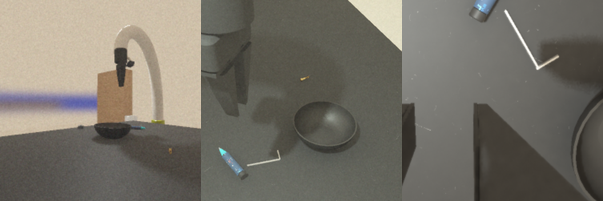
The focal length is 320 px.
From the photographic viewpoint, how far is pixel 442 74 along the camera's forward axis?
34.4cm

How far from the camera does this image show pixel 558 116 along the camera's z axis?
379mm

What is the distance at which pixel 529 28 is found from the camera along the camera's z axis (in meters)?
0.342

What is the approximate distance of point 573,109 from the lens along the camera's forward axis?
14.92 inches

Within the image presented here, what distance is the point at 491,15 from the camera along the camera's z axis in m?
0.331
